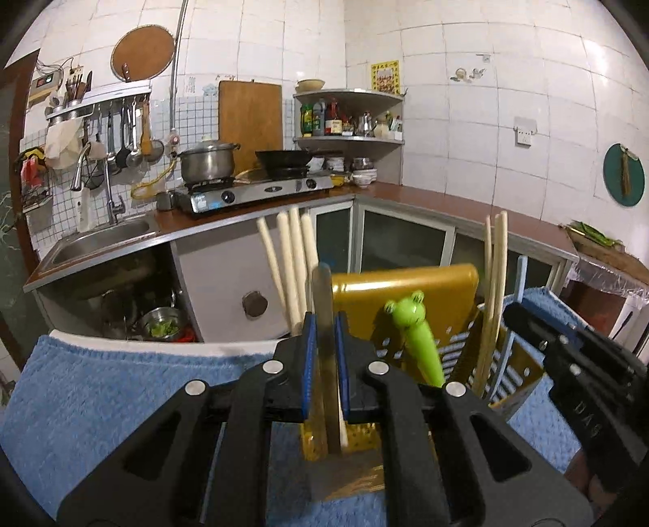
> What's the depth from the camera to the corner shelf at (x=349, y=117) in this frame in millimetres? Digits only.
1529
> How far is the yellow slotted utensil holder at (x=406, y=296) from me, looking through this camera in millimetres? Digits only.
141
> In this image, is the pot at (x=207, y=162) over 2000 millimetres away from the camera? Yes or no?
No
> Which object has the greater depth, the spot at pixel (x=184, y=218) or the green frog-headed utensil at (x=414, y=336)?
spot at pixel (x=184, y=218)
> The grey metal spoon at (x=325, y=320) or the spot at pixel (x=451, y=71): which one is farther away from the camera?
spot at pixel (x=451, y=71)
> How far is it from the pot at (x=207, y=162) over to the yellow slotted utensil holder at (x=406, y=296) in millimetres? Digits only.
996
